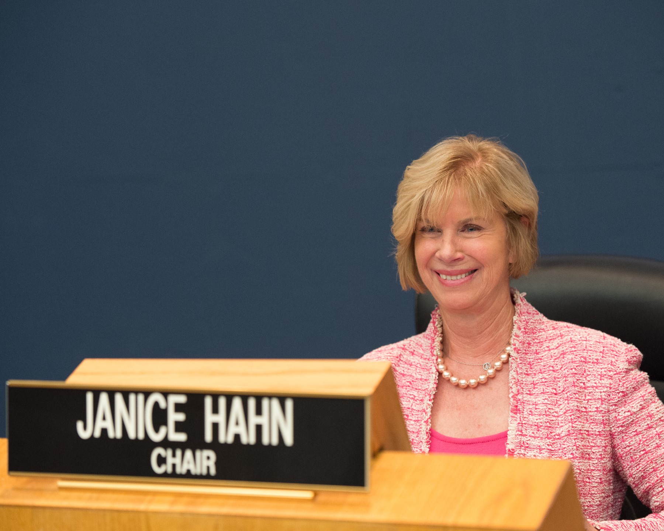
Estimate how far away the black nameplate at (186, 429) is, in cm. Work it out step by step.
Edge pixels: (6, 427), (368, 445)
True size ~ 33.4 cm
Size in the image = sqrt((368 - 6)**2 + (445 - 427)**2) = 362 px
Focal length ~ 3850 px
Distance from the camera = focal length * true size / size in the image = 3850 * 33.4 / 362 = 355.2 cm
